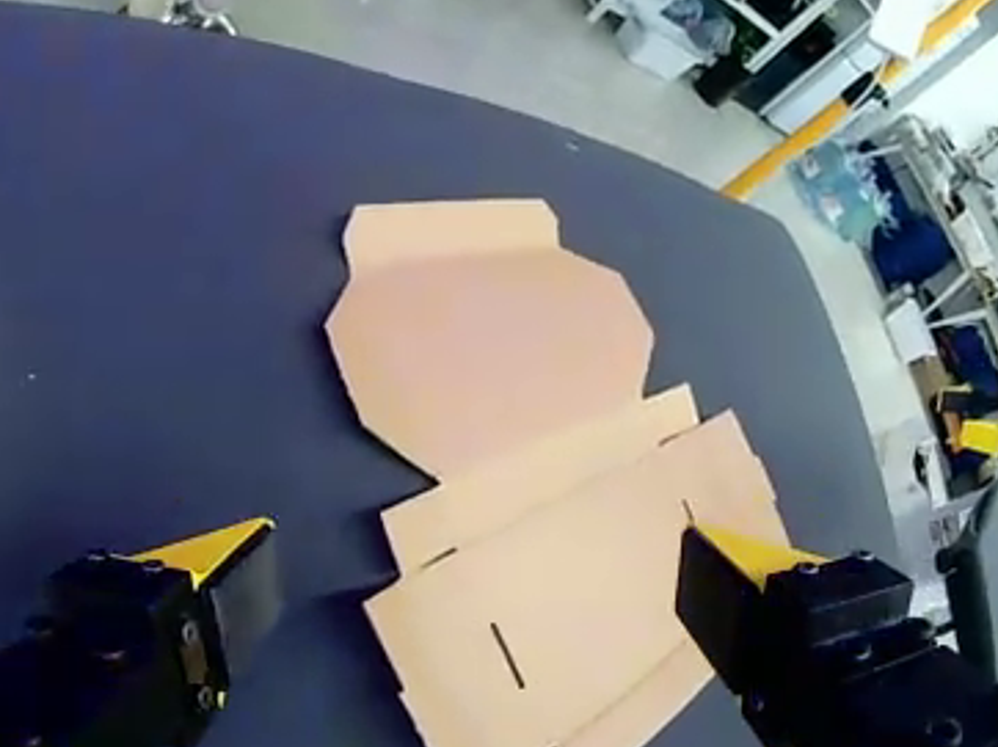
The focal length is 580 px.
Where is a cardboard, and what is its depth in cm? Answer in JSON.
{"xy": [481, 337], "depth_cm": 37.4}
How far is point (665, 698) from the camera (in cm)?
31.7
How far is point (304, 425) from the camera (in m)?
0.291
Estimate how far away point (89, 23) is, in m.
0.320
